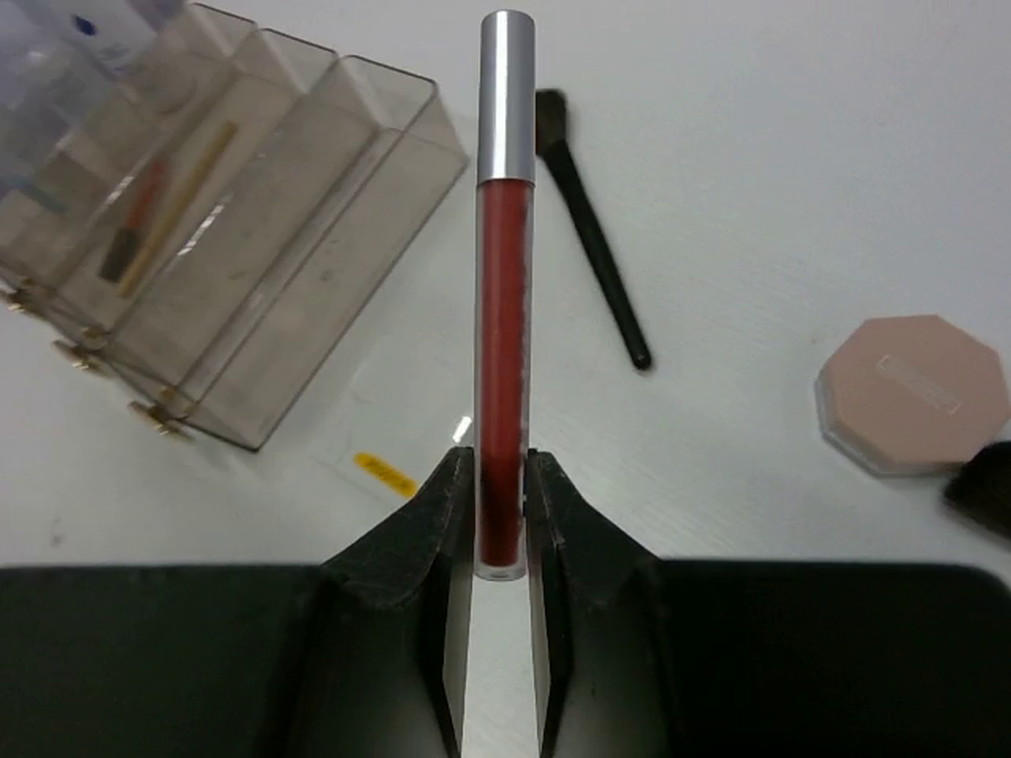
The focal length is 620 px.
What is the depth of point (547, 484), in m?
0.115
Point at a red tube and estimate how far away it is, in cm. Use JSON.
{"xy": [503, 348], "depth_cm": 14.3}
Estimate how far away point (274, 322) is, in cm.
32.0
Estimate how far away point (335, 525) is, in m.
0.322
